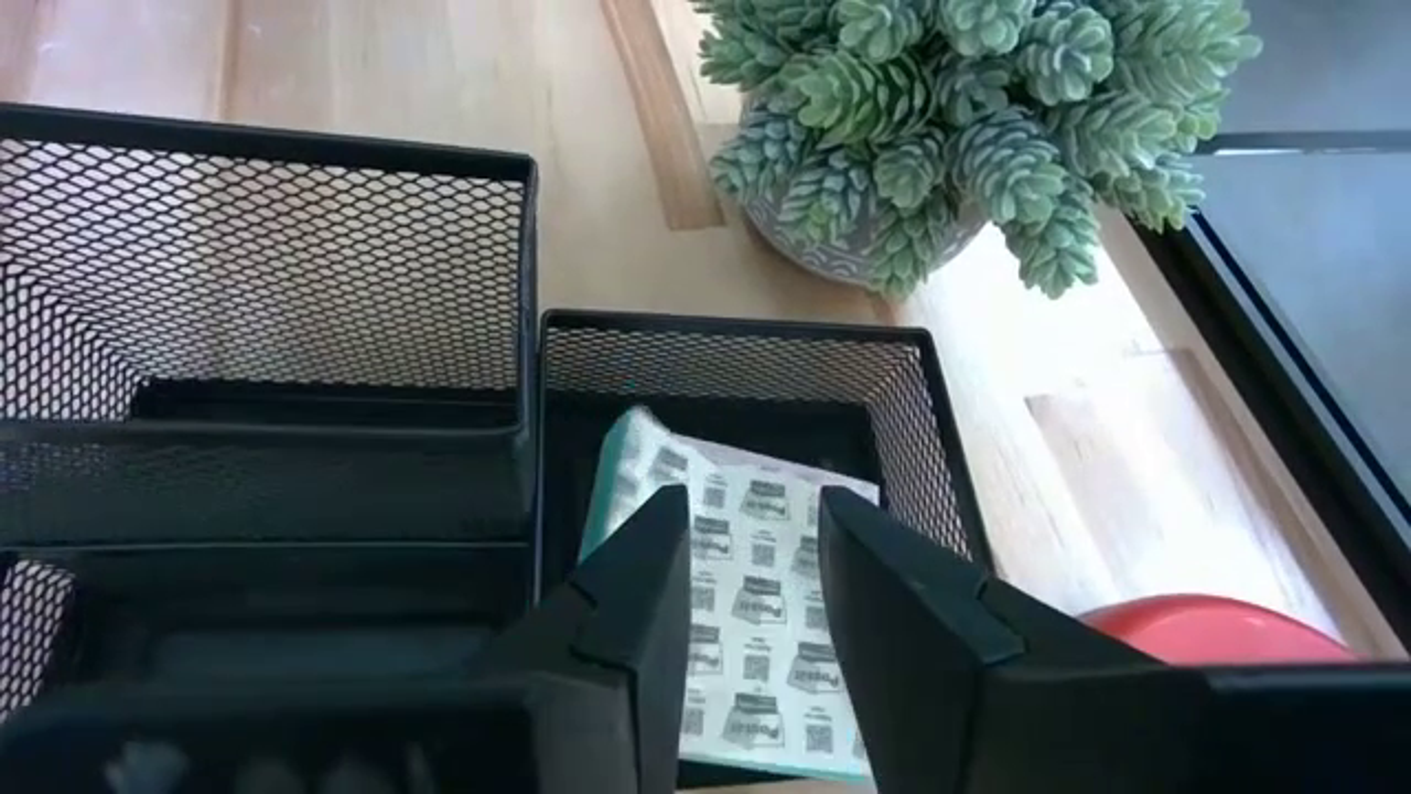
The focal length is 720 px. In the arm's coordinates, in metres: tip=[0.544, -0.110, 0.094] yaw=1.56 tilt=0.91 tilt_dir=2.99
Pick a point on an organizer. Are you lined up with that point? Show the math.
Organizer: at (331, 398)
Spot straight below the gripper: (678, 642)
Offset right in the picture ≈ -0.098 m
Offset up in the picture ≈ 0.059 m
Picture right, in the arm's axes = (cos(yaw), sin(yaw)) = (cos(1.56), sin(1.56)) = (0.011, 1.000)
Picture up, in the arm's axes = (-sin(yaw), cos(yaw)) = (-1.000, 0.011)
Move = offset right × picture right + offset up × picture up = -0.098 × (0.011, 1.000) + 0.059 × (-1.000, 0.011) = (-0.060, -0.097) m
Goal = tip + move = (0.544, -0.110) + (-0.060, -0.097) = (0.484, -0.207) m
Distance to move = √((-0.060)² + (-0.097)²) = 0.114 m
Lined up (within 0.02 m)? 0.114 ≥ 0.02, so no
